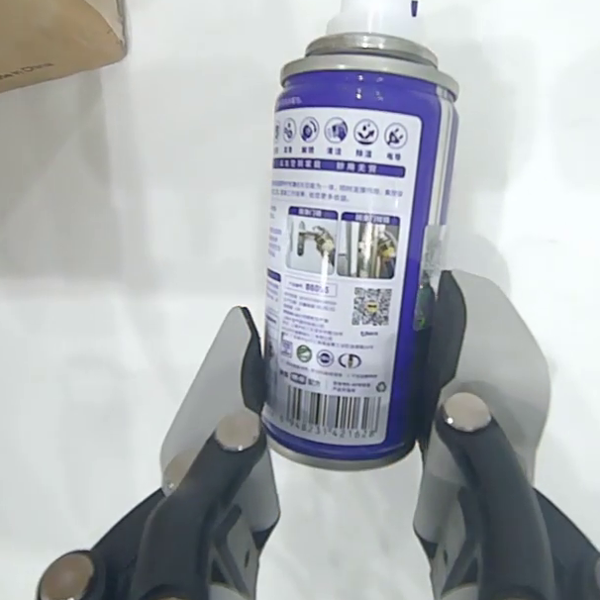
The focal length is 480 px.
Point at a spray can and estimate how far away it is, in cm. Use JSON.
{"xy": [363, 112], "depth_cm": 9.1}
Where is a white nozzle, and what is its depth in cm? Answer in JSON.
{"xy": [376, 3], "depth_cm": 9.7}
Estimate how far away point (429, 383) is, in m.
0.108
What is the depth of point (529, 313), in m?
0.149
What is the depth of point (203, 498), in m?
0.075
